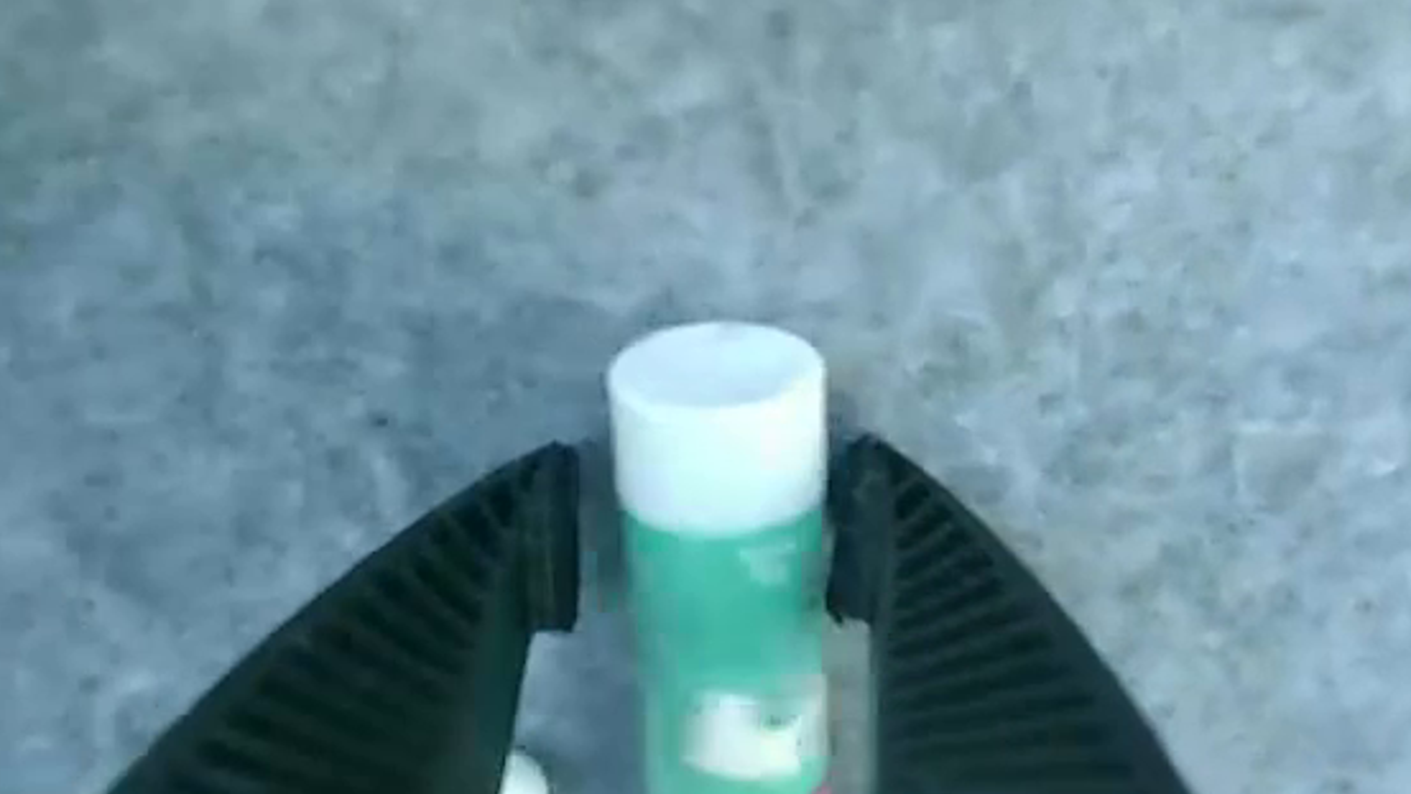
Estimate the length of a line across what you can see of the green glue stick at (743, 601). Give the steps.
Actual size ≈ 1.8 cm
Edges: (632, 603), (821, 600)
Apparent size = √((821 − 632)² + (603 − 600)²) = 189 px
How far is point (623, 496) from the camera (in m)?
0.108
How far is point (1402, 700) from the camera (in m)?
0.129
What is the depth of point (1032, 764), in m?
0.083
